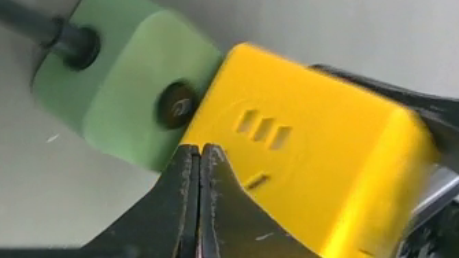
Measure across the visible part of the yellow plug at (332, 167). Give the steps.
Physical span ≈ 7.2 cm
Endpoints: (200, 106), (414, 206)
Span in the image = √((414 - 200)² + (206 - 106)²) = 236 px
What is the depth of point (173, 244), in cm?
8.0
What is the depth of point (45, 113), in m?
0.172
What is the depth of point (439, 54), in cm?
39.2
